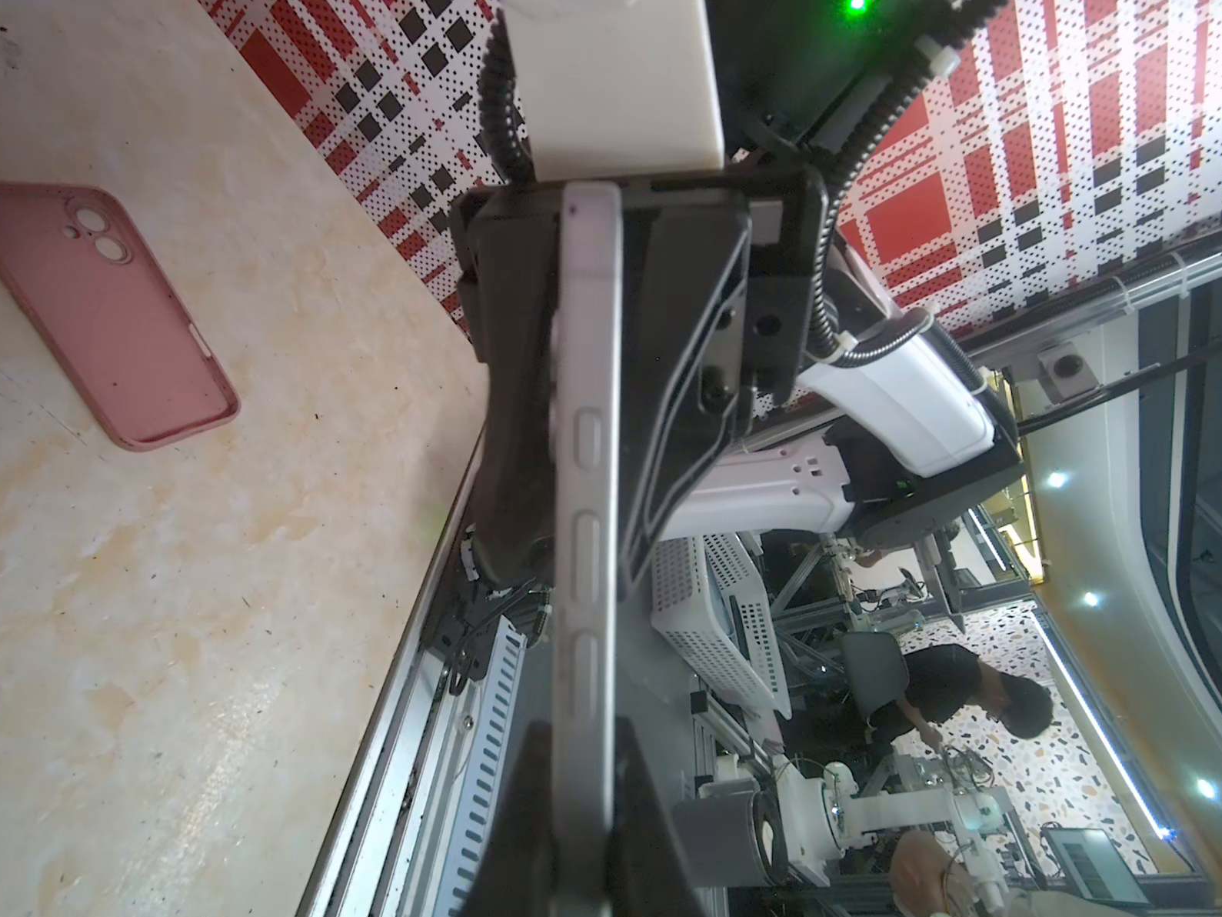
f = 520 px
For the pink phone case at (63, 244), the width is 8.3 cm.
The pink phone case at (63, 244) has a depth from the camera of 29.8 cm.
